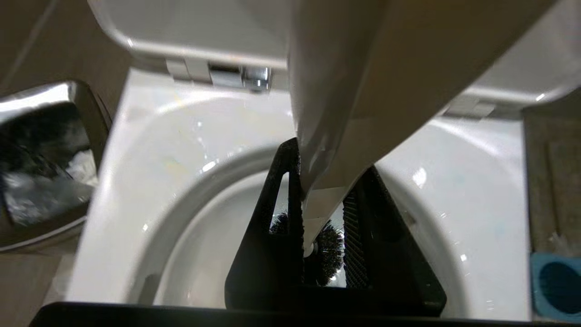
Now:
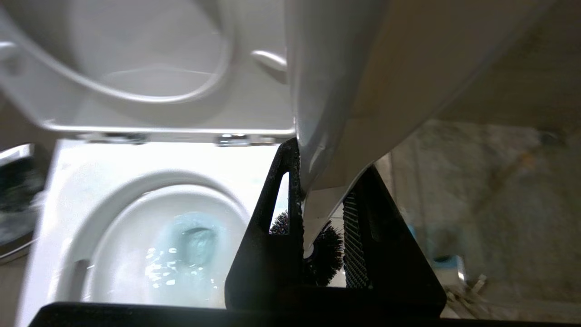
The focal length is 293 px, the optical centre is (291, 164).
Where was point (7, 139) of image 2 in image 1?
[43, 78]
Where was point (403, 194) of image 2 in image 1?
[536, 209]
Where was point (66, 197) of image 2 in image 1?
[133, 168]
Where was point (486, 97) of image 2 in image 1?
out of view
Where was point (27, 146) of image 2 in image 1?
[68, 86]
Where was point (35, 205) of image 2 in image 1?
[74, 170]
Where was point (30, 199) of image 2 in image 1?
[67, 160]
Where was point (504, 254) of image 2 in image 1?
out of view
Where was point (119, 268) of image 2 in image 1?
[195, 285]
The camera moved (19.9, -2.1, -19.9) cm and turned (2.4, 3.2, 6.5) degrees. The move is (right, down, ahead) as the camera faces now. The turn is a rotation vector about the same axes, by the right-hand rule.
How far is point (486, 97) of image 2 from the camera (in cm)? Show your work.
Same point in image 1: out of view, so can't triangulate
Depth by eye ≈ 88.8 cm
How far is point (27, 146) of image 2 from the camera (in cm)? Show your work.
Same point in image 1: (68, 86)
Lens distortion: small
Without the rotation = (68, 86) rotated by (-2.4, -3.2, -6.5) degrees = (36, 123)
Disparity in y = 123 - 146 = -23 px
Pixels from centre = 123 - 164 = -41 px
Depth = (focal length * move down - pixels from centre * move ahead) / disparity = (293 * (-2.1) - (-41) * (-19.9)) / (-23) = (-615.3 - 815.9) / (-23) = -1431.2 / (-23) = 62.2 cm
